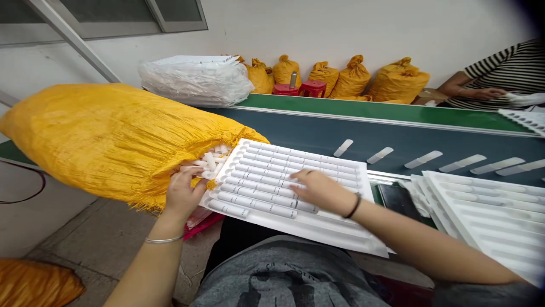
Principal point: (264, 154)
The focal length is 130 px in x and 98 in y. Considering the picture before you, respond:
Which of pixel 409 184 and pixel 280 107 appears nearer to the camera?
pixel 409 184

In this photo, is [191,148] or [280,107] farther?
[280,107]

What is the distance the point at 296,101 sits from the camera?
0.86 metres

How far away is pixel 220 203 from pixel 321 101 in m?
0.92

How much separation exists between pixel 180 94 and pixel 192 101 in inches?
2.39

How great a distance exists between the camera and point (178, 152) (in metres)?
0.44

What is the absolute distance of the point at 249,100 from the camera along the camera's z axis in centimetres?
86.9

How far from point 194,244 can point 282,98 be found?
137.1 centimetres

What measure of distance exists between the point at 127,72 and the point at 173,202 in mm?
985

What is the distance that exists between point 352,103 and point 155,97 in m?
1.04

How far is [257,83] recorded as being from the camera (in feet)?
5.74

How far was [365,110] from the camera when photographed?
0.82 m

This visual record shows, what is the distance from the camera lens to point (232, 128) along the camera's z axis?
49.5 centimetres

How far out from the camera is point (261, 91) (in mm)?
1827

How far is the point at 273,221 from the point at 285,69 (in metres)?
2.32

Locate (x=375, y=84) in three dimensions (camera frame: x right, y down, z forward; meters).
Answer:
(1.509, -1.261, 1.814)

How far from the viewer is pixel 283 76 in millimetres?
1905

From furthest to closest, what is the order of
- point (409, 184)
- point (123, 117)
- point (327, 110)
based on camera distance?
point (327, 110), point (123, 117), point (409, 184)

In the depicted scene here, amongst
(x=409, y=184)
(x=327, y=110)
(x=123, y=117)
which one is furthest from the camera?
(x=327, y=110)

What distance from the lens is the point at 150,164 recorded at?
0.42 m

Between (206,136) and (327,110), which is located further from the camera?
(327,110)

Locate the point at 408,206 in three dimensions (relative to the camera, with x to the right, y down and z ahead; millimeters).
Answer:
(430, 204, 397)

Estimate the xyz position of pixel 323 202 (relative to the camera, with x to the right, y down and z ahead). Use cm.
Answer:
(9.7, 10.4, 21.9)
